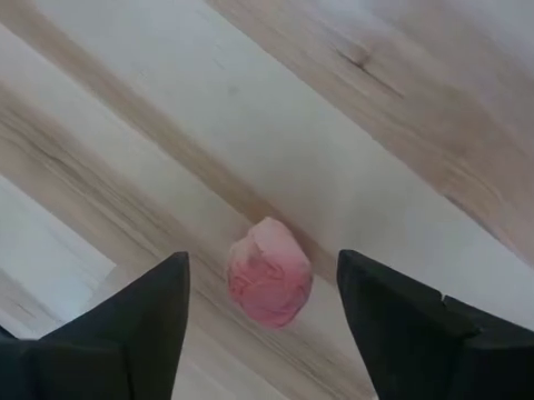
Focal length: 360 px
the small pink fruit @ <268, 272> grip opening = 3 centimetres
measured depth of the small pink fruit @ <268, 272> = 10 centimetres
